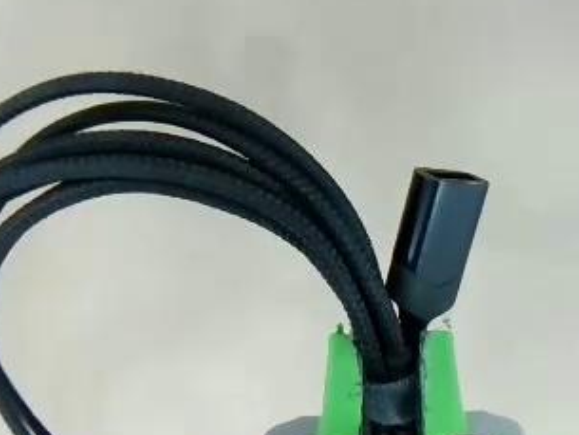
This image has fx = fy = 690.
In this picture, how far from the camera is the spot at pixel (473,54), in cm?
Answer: Around 25.9 cm
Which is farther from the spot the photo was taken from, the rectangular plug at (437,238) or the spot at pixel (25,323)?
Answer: The spot at pixel (25,323)
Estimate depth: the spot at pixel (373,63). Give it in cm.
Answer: Around 26.8 cm
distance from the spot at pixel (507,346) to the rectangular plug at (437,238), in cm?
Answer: Around 19.0 cm
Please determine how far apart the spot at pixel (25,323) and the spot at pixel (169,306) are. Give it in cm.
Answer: Around 8.9 cm
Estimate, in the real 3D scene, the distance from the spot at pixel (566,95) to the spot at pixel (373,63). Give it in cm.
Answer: Around 8.0 cm
